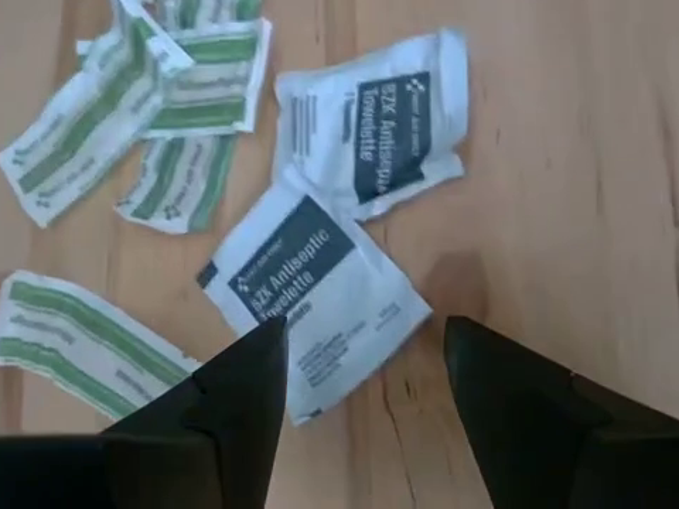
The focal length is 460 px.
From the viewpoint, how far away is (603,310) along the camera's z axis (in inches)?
4.12

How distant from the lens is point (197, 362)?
0.141 metres

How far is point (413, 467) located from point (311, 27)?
0.129m

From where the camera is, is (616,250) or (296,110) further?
(296,110)

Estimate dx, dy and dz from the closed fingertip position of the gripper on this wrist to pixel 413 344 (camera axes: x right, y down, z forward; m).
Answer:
(0.011, 0.004, 0.009)

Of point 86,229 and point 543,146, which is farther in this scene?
point 86,229

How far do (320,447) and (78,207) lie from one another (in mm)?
123

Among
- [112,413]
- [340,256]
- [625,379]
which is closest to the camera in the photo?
[625,379]

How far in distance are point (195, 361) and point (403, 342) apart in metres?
0.066

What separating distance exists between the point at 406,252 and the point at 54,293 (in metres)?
0.131

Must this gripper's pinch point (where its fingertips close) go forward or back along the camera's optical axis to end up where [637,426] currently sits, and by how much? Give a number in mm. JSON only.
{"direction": "back", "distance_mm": 51}

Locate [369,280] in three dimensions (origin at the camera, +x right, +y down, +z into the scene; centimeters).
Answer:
(0.8, 0.7, 12.4)

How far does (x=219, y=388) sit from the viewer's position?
6.9 centimetres

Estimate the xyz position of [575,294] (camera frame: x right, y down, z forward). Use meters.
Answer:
(0.055, 0.009, 0.107)

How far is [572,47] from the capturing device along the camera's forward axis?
0.372ft

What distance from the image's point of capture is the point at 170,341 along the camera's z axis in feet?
0.477

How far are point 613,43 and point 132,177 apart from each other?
0.148 metres

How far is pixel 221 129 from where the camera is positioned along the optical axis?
0.478ft

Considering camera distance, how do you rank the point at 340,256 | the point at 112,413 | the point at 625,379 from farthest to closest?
1. the point at 112,413
2. the point at 340,256
3. the point at 625,379

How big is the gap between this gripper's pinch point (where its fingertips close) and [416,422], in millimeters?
27

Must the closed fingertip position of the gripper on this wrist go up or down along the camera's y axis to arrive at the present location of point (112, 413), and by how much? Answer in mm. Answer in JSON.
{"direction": "down", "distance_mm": 34}

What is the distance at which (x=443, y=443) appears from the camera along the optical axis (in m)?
0.113

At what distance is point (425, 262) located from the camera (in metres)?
0.120

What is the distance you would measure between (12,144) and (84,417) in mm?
109

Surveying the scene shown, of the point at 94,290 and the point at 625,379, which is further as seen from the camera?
the point at 94,290

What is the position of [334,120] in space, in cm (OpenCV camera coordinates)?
(-0.2, -3.9, 13.3)

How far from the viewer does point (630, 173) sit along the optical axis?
106 millimetres
